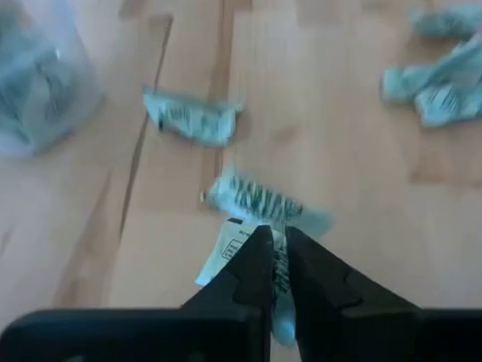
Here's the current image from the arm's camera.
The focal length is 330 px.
> In a copy of this image mirrored left-to-right, is the small wrapper at pixel (457, 21) to the right or left of the pale green-and-white wrapper at pixel (202, 120)?
left
> If the small wrapper at pixel (457, 21) and the pale green-and-white wrapper at pixel (202, 120) swapped places, which one would move leftward in the picture, the small wrapper at pixel (457, 21) or the pale green-and-white wrapper at pixel (202, 120)?
the small wrapper
> If the photo were rotated 90 degrees clockwise, which would be further right: the green-and-white packet at pixel (470, 64) or the pale green-and-white wrapper at pixel (202, 120)?
the green-and-white packet
> From the viewpoint of someone looking back toward the camera, is the green-and-white packet at pixel (470, 64) on their right or left?
left
